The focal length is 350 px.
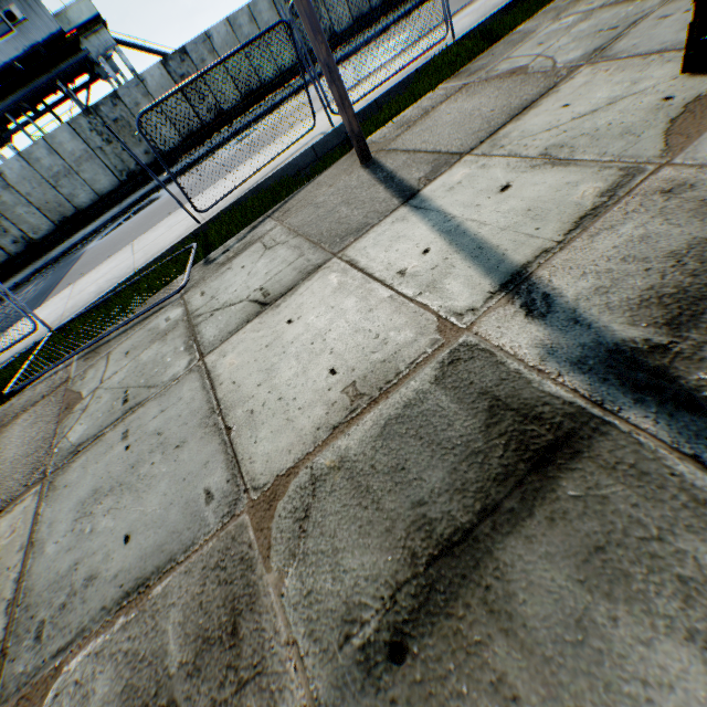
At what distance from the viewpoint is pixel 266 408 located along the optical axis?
2.89 metres

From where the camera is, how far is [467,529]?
5.57 ft

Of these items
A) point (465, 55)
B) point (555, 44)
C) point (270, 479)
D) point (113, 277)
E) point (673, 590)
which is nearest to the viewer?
point (673, 590)

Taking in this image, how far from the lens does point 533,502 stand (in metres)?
1.65

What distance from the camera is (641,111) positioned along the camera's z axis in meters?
3.31

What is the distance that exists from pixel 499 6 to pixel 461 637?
1282 cm

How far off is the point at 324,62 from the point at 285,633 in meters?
6.10

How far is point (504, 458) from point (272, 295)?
10.2 ft

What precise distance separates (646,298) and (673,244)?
497 millimetres

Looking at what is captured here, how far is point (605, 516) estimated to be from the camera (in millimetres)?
1503

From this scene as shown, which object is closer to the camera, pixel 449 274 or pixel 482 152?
pixel 449 274

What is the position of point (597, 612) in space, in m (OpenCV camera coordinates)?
(0.92, 0.98, 1.33)

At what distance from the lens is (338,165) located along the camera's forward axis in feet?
20.4

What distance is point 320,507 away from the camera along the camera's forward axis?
2105mm

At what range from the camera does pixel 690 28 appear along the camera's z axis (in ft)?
10.4

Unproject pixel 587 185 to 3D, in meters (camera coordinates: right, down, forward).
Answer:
(1.95, -1.41, 2.96)

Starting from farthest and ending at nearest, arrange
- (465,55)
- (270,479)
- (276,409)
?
1. (465,55)
2. (276,409)
3. (270,479)

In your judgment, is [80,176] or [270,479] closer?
[270,479]

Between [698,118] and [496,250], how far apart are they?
1.95 m

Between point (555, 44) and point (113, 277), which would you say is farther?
point (113, 277)

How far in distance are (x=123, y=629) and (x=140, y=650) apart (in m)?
0.23

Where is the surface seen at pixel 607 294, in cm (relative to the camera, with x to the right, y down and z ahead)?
(158, -37, 220)

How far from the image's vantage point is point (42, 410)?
4.88 metres
